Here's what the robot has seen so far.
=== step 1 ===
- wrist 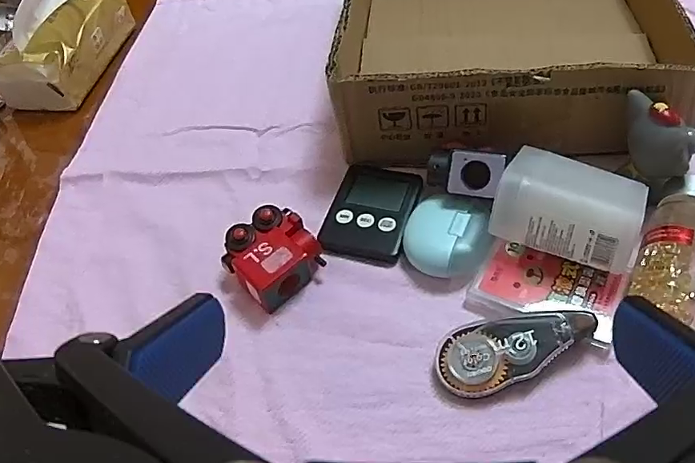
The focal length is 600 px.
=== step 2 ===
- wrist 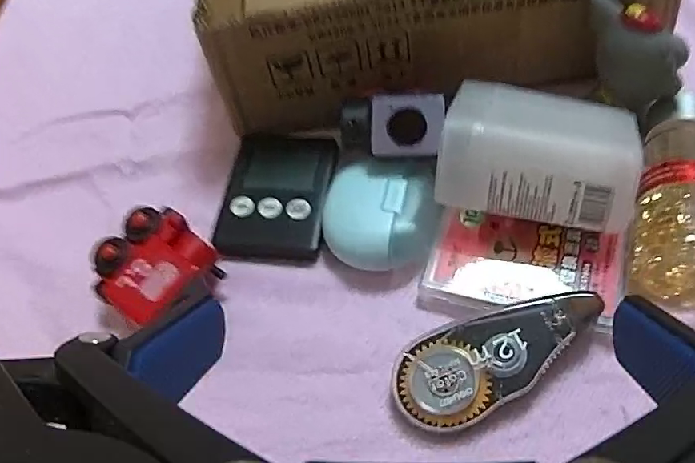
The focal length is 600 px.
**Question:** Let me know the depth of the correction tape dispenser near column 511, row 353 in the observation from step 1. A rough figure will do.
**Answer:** About 295 millimeters.

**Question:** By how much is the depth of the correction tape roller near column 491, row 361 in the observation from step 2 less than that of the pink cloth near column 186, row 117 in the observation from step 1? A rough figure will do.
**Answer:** 243 millimeters.

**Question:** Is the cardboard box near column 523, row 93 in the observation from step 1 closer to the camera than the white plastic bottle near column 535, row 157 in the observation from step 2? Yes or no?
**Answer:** No.

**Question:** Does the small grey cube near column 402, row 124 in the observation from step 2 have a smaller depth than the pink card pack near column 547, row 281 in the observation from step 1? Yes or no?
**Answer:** Yes.

